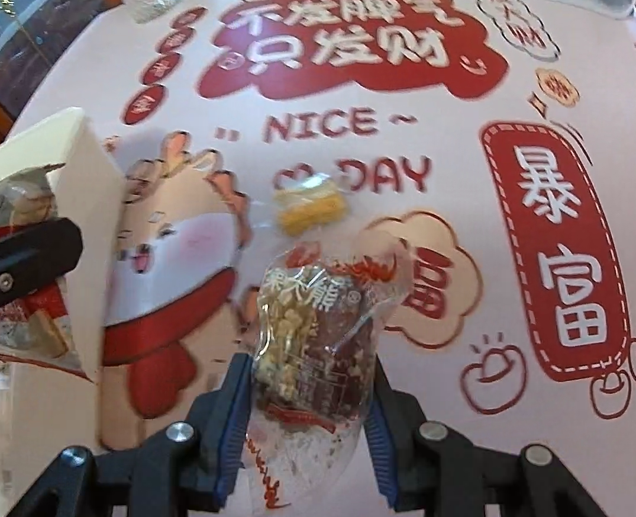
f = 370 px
Question: Of the two, point (314, 326) and point (98, 275), which one is farther back?
Answer: Point (98, 275)

Question: Depth-wise, which is further back, point (235, 418) or point (526, 193)?
Answer: Point (526, 193)

Question: What's the as-the-crow-flies distance from point (314, 326) to point (593, 196) in inches?
Answer: 10.2 inches

